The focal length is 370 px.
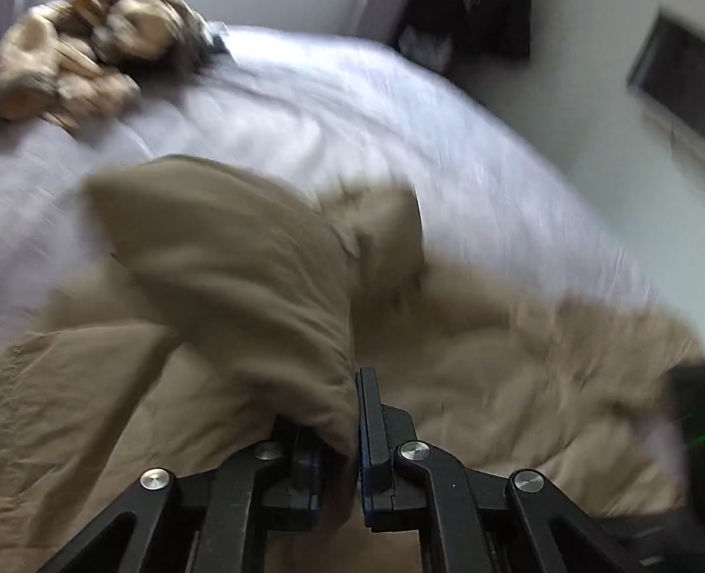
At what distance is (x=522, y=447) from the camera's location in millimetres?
241

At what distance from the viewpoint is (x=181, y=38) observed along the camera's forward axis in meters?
0.507

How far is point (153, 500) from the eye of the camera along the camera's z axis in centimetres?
5.3

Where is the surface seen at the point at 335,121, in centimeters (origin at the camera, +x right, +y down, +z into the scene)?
(-2.9, -28.9, 60.0)

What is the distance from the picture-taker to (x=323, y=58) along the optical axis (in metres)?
0.920

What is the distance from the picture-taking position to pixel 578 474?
0.221 m

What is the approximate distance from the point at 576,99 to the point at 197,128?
1.472 m

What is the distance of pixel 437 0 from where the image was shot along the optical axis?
1265mm

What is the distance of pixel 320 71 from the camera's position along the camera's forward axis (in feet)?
2.636

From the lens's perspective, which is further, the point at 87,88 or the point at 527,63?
the point at 527,63

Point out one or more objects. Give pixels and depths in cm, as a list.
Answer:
- lavender bedspread [340,117]: 62.3 cm

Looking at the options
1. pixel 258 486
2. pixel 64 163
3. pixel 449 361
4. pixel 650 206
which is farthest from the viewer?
pixel 650 206

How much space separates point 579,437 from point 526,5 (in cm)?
172.5

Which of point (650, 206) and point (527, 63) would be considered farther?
point (527, 63)

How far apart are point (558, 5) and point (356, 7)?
0.948m

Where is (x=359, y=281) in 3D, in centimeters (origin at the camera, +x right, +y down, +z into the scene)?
(0.5, -0.4, 27.9)

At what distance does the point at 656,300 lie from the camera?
0.480 metres

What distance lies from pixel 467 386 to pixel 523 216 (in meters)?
0.391
